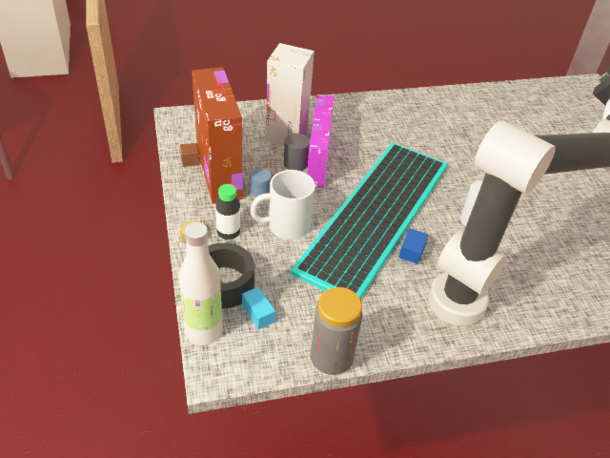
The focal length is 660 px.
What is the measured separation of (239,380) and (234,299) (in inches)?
5.60

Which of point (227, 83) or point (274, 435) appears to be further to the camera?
point (274, 435)

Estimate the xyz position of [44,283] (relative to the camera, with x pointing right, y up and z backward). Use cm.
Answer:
(-84.3, -17.7, -212.0)

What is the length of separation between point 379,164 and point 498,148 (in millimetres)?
478

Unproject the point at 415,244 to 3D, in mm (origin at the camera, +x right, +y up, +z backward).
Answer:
(199, -28, -1183)

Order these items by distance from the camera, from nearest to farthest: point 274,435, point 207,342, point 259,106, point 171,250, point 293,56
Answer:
point 207,342
point 171,250
point 293,56
point 259,106
point 274,435

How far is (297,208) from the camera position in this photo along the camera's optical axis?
1.158m

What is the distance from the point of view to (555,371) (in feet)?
6.587

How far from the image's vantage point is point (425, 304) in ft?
3.692

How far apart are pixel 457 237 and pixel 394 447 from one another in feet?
3.159

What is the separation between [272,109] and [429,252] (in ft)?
1.439

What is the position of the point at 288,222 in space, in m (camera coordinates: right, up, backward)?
(-0.030, 0.011, -1.182)

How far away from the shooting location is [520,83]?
1.639 m

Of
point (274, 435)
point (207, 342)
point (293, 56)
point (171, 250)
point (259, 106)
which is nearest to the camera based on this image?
point (207, 342)

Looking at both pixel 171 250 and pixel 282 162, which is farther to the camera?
pixel 282 162

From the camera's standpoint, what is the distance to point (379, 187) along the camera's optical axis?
4.282 ft

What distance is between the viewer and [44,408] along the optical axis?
181.6 cm

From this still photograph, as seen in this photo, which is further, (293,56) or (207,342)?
(293,56)

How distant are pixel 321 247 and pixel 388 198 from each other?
19.1 cm

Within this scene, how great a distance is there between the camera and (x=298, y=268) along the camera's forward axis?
114.5cm

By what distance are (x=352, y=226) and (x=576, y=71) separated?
171.8 centimetres

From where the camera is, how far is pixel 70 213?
234.9 centimetres

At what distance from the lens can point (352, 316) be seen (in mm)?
924
